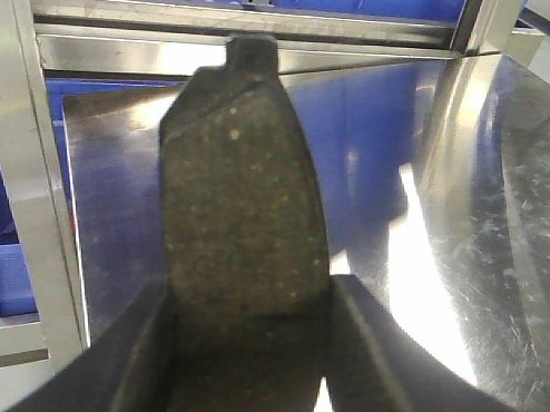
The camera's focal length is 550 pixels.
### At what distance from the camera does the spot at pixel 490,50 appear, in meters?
Somewhere near 0.781 m.

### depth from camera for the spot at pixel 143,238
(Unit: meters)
Estimated at 0.434 m.

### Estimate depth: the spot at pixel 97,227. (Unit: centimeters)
Somewhere near 44.0 cm.

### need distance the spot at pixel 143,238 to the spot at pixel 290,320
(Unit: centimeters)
34.0 cm

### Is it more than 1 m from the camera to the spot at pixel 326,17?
No

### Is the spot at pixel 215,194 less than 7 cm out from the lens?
No

